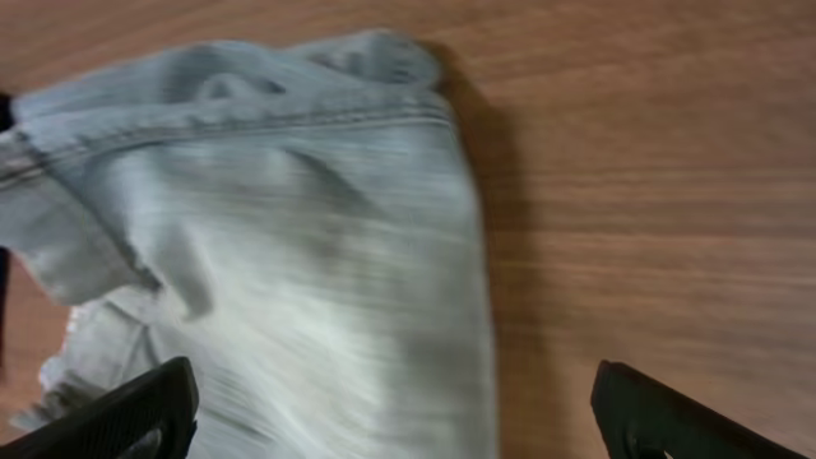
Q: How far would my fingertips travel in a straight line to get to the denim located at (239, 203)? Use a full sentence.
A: Measured at the fingertips, my distance to the denim is 94 millimeters.
